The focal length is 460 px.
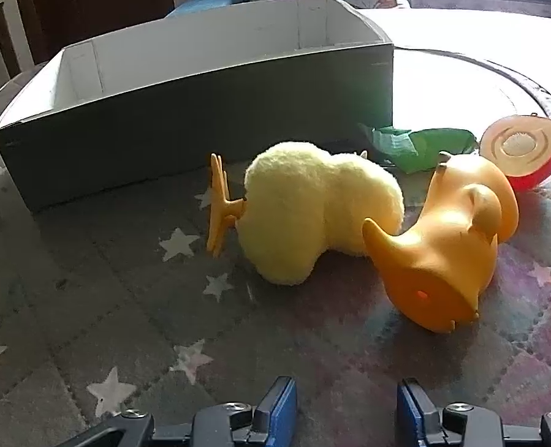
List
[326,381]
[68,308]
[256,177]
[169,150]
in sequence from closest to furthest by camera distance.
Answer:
[326,381]
[256,177]
[68,308]
[169,150]

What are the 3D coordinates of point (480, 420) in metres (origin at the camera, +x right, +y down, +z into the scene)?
(0.043, 0.042, 0.084)

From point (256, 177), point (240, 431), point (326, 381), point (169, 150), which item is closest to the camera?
point (240, 431)

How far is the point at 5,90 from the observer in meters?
0.627

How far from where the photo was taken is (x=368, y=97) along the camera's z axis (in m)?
0.292

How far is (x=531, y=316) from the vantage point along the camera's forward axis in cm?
17.8

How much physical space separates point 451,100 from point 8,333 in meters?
0.369

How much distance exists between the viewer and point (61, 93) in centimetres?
39.1

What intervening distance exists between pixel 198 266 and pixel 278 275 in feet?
0.177

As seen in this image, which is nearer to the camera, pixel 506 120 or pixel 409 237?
pixel 409 237

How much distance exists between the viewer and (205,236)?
25.3cm

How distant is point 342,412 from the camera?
6.30 inches

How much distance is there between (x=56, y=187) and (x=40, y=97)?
105 millimetres

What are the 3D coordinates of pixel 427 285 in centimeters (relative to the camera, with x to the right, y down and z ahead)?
(5.7, 2.3, 16.5)

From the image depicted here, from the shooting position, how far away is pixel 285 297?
209 mm

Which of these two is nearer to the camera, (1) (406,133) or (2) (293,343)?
(2) (293,343)

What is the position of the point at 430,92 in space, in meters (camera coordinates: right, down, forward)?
(0.132, -0.119, 0.375)

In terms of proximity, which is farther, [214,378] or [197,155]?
[197,155]

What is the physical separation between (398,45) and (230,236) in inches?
13.88

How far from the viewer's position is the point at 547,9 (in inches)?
61.52

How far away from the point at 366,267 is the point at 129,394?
0.412ft

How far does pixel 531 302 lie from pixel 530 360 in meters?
0.034

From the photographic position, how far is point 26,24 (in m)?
1.995
